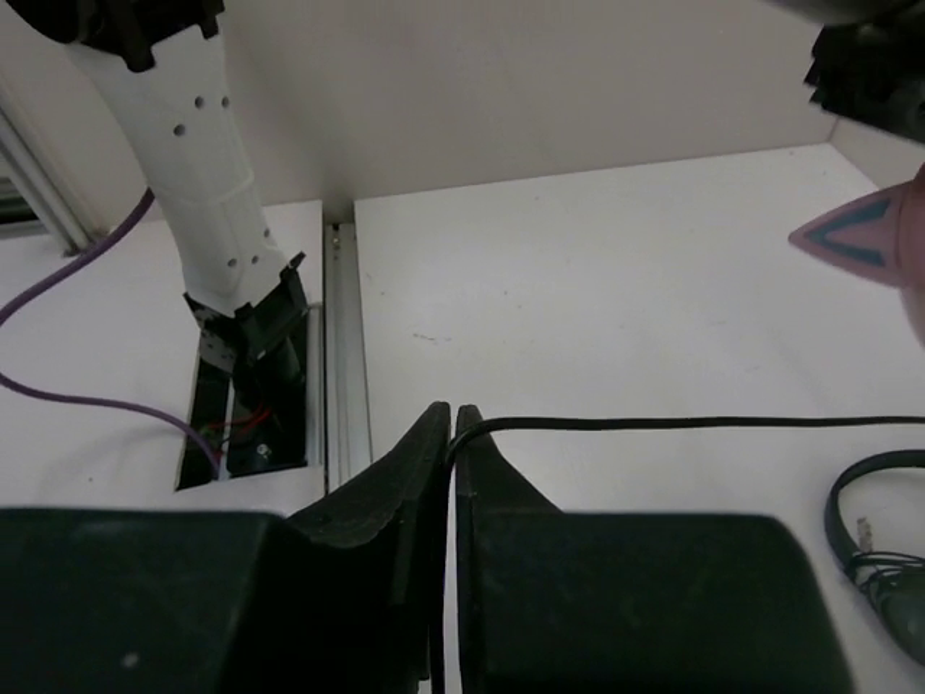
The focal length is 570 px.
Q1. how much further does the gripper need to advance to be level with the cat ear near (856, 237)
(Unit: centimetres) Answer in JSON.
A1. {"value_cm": 10}

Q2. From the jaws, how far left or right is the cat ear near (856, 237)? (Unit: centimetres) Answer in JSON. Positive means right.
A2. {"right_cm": 16}

